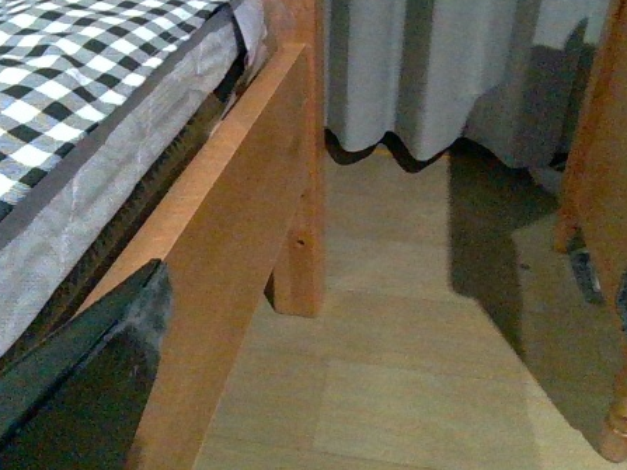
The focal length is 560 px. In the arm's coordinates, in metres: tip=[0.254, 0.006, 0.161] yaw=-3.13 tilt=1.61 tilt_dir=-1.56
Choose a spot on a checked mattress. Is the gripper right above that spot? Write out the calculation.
Checked mattress: at (21, 61)
Going straight down, the gripper lands: below the image
Gap right in the image ≈ -0.155 m
Gap up in the image ≈ 0.169 m
Image right, in the arm's axes = (cos(yaw), sin(yaw)) = (cos(-3.13), sin(-3.13)) = (-1.000, -0.012)
Image up, in the arm's axes = (-sin(yaw), cos(yaw)) = (0.012, -1.000)
Move = gap right × image right + gap up × image up = -0.155 × (-1.000, -0.012) + 0.169 × (0.012, -1.000) = (0.157, -0.167) m
Goal = tip + move = (0.254, 0.006) + (0.157, -0.167) = (0.411, -0.161) m
Length of the move = √(0.157² + (-0.167)²) = 0.229 m
Lined up (within 0.02 m)? 0.229 ≥ 0.02, so no
